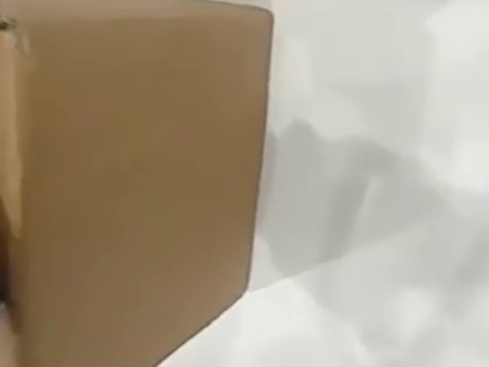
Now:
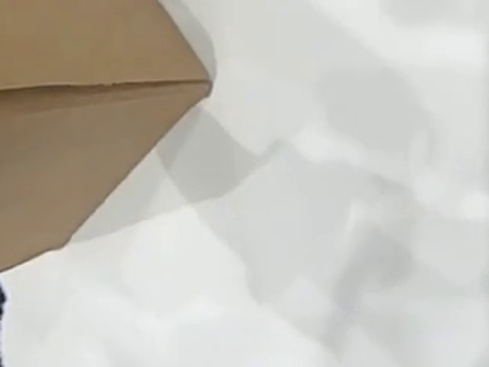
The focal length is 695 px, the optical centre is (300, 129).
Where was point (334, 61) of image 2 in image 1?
out of view
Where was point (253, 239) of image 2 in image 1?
out of view
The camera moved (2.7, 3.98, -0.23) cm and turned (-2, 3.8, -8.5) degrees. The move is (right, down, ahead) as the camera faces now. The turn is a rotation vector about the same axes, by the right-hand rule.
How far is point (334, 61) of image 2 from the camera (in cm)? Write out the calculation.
In image 1: out of view, so can't triangulate
Depth: about 15.6 cm
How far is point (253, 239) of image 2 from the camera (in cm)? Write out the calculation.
In image 1: out of view, so can't triangulate
Depth: about 17.1 cm
